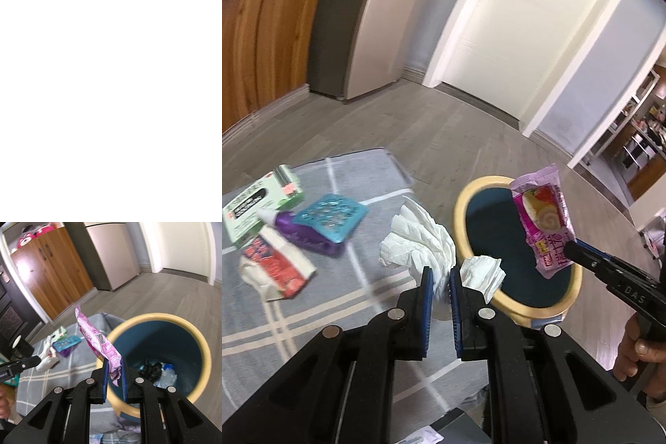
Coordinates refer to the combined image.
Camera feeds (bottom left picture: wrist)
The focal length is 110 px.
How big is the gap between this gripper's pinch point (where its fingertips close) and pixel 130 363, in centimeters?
26.7

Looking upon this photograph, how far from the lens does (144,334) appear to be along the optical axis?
317 millimetres

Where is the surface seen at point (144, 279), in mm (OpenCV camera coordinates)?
(375, -619, 1055)

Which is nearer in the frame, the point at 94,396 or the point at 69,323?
the point at 94,396

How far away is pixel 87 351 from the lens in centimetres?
31.5

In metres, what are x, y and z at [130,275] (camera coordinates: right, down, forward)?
(0.222, -0.678, 1.084)

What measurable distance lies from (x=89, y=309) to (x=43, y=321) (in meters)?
0.743

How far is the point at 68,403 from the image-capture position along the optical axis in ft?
0.203

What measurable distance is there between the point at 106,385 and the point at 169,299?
818mm

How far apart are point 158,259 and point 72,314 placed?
1.290 m

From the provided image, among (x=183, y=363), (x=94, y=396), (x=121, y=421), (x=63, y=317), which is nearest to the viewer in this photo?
(x=94, y=396)

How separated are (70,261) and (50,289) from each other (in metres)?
0.343

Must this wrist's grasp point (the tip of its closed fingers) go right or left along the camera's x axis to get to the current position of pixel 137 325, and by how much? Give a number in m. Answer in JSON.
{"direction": "right", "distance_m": 0.067}

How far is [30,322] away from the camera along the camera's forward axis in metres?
1.150

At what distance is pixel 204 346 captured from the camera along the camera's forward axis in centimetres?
15.7

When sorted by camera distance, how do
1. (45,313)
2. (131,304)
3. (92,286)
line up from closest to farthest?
1. (131,304)
2. (45,313)
3. (92,286)

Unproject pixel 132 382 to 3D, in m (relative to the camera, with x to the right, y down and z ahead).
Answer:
(0.017, 0.040, 0.077)

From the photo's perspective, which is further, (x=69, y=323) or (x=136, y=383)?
(x=69, y=323)

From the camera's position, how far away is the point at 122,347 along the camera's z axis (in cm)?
31.2

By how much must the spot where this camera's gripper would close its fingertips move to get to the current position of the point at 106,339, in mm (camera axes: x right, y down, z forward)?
(-12, -31, 1)

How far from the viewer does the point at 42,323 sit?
126.4 cm

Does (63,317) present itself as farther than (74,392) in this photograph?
Yes

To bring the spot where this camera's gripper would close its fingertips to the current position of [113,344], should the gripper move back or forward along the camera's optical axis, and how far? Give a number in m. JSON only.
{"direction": "forward", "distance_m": 0.149}

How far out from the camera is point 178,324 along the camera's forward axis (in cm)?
23.3

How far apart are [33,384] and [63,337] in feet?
0.807

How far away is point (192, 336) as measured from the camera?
20.0cm

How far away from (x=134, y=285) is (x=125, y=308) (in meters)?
0.419
